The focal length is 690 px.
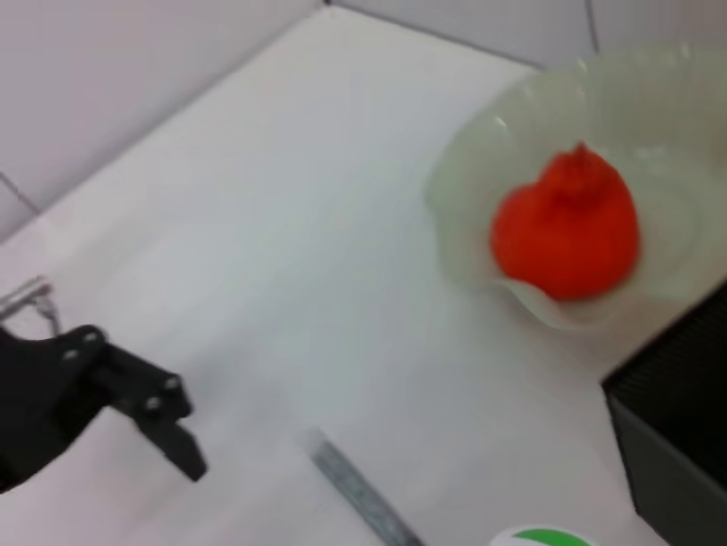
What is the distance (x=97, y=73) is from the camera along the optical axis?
0.712 m

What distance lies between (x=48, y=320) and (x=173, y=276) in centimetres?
12.0

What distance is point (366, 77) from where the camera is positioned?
26.30 inches

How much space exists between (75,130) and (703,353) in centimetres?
65.8

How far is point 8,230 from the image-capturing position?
73.3cm

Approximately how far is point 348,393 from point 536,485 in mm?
131

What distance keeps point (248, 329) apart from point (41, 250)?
30.3 cm

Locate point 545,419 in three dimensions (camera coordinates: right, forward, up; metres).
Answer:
(0.093, 0.369, -0.077)

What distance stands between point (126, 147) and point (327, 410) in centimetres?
47.2

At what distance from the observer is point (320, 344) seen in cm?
46.4

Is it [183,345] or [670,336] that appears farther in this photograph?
[183,345]

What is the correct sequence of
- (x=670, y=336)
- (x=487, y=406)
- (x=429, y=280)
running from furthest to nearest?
(x=429, y=280)
(x=487, y=406)
(x=670, y=336)

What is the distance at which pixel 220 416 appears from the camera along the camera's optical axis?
1.492 ft

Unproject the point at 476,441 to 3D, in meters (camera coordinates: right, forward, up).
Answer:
(0.057, 0.375, -0.091)

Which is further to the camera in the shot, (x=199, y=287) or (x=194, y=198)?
(x=194, y=198)

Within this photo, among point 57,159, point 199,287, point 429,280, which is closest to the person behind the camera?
point 429,280

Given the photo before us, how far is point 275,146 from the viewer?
2.131ft

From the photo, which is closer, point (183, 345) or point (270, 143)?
point (183, 345)

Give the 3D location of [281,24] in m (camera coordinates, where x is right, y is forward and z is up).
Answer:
(-0.104, 0.799, 0.288)

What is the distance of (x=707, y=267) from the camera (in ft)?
1.269

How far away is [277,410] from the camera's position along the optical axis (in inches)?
17.35

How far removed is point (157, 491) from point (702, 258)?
35.4 cm

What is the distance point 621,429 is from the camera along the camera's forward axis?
10.24 inches
